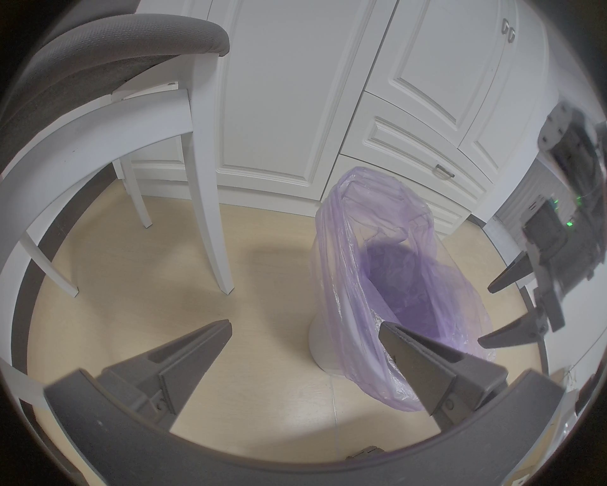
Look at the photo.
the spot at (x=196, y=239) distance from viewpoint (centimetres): 44.2
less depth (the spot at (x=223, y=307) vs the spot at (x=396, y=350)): spot at (x=396, y=350)
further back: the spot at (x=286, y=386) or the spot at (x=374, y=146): spot at (x=374, y=146)
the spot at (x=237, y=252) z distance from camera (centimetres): 45.2
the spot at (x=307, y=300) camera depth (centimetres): 41.2
